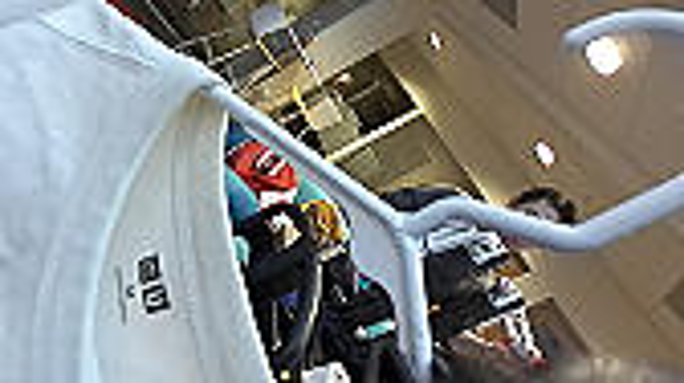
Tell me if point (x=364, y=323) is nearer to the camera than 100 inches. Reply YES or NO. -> YES
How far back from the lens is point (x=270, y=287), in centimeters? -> 86.2
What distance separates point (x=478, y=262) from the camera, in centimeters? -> 103.8
